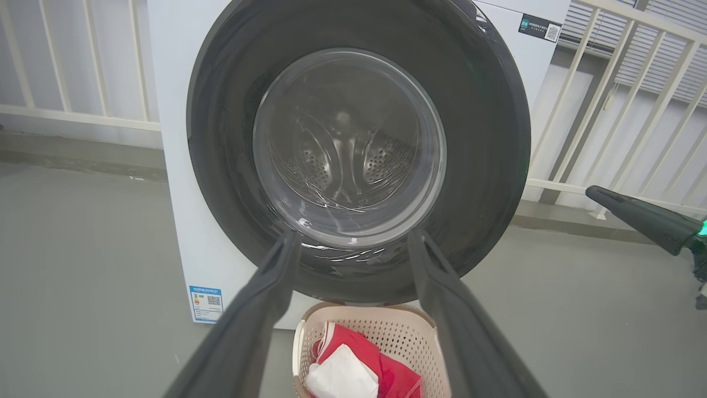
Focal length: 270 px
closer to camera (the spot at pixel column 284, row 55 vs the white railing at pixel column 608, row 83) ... The spot at pixel column 284, row 55.
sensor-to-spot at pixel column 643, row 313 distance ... 986 millimeters.
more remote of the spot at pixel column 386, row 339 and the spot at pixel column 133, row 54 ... The spot at pixel column 133, row 54.
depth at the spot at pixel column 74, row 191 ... 1114 millimeters.
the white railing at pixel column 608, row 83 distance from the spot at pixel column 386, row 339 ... 1851 millimeters.
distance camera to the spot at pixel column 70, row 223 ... 924 millimeters.
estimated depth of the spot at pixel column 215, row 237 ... 532 millimeters.
